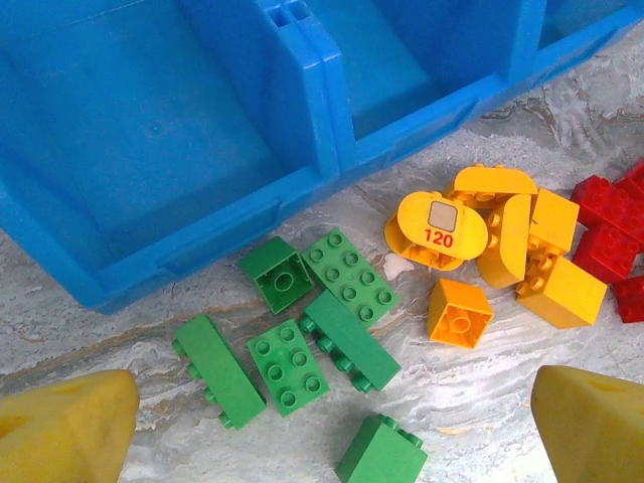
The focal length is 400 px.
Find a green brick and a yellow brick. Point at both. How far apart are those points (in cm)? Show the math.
Green brick: pixel (289, 369), depth ≈ 23.2 cm
Yellow brick: pixel (461, 314), depth ≈ 25.3 cm
Gap in the image plane ≈ 11.2 cm
Depth gap = 25.3 − 23.2 = 2.1 cm
Straight-line distance = √(gap in the image plane² + depth gap²) = √(11.2² + 2.1²) = 11.4 cm
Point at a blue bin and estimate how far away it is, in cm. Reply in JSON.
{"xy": [171, 126], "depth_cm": 28.3}
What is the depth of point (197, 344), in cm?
21.6
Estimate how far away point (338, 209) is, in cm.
28.7
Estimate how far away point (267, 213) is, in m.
0.228
